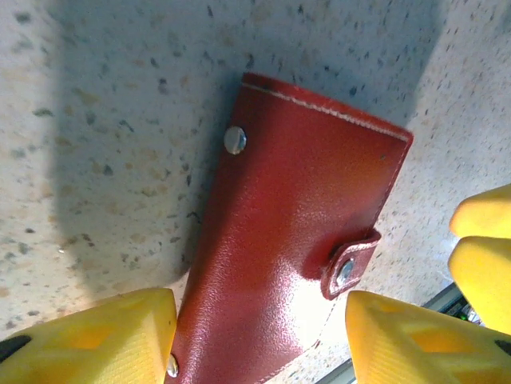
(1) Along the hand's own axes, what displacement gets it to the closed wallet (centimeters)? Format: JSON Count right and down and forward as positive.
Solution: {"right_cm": 1.0, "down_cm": -2.8, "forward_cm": 0.6}
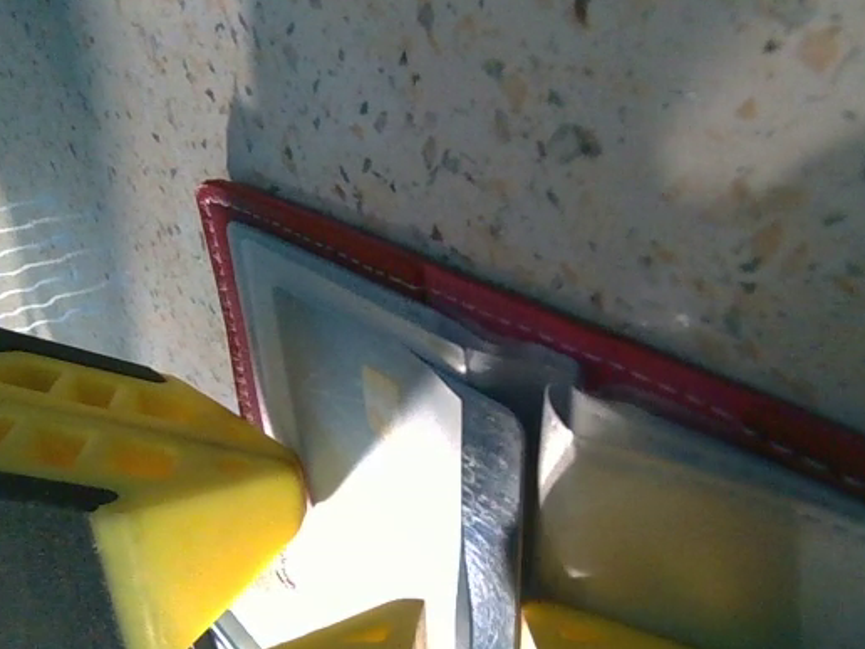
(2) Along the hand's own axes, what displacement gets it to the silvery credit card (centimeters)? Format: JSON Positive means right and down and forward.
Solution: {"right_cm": 0.3, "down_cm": -1.7, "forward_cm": 0.0}
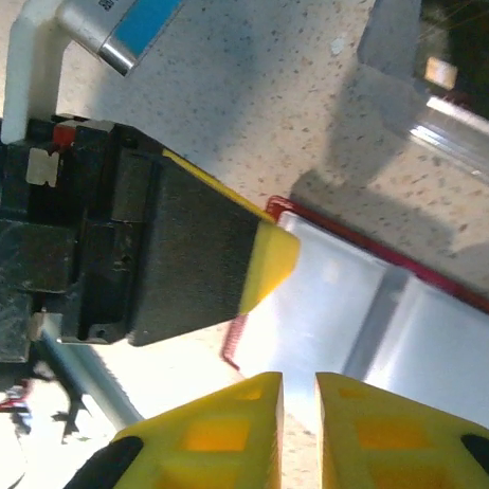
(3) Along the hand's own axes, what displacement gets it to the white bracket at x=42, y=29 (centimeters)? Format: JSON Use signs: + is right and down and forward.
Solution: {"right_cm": -7.1, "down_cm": -7.4, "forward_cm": 5.9}
